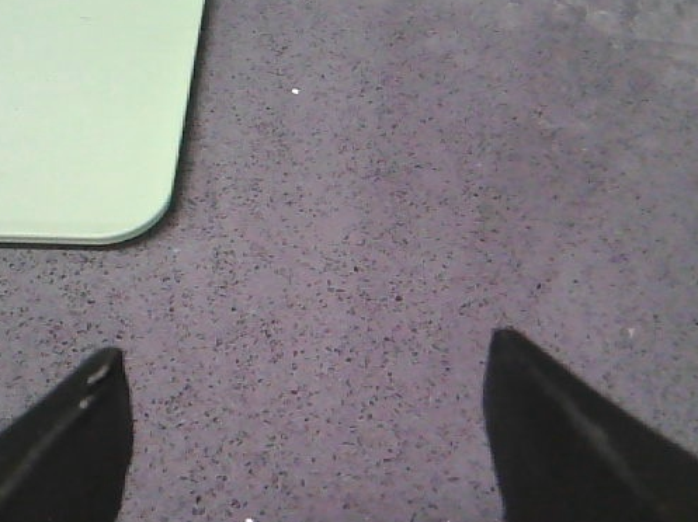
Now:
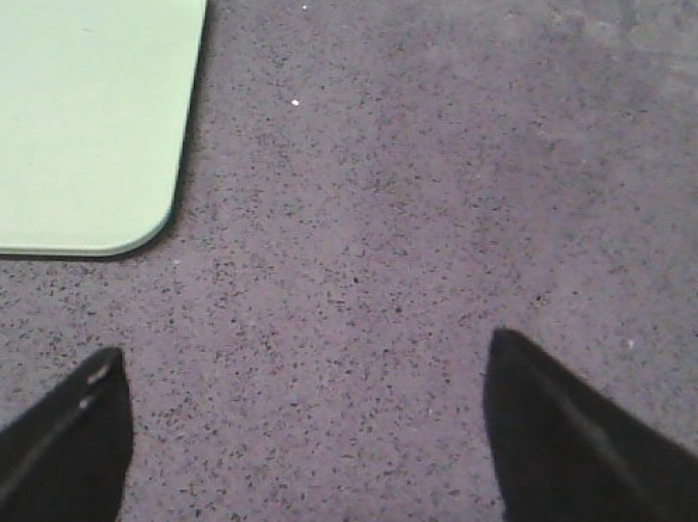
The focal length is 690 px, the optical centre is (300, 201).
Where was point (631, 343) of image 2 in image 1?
[631, 331]
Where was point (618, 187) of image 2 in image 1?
[619, 176]
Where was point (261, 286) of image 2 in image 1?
[261, 275]
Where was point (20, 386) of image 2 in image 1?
[20, 374]
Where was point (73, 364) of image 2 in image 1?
[73, 352]
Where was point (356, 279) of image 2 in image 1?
[356, 268]
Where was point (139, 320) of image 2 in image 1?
[139, 308]
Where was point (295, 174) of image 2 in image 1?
[295, 163]
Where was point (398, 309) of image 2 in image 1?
[398, 297]
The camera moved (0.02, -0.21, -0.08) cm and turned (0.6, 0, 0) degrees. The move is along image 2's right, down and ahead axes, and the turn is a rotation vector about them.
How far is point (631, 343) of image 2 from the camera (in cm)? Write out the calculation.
In image 1: (631, 331)
Lens distortion: small
Corrected for the turn = (631, 331) rotated by (-0.6, 0, 0) degrees = (632, 338)
Shift in y = 338 - 343 = -5 px, too small to triangulate
Estimated depth: about 34.1 cm
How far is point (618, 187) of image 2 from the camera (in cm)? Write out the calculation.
In image 1: (619, 176)
Lens distortion: small
Corrected for the turn = (619, 176) rotated by (-0.6, 0, 0) degrees = (619, 183)
Shift in y = 183 - 187 = -4 px, too small to triangulate
Estimated depth: about 41.1 cm
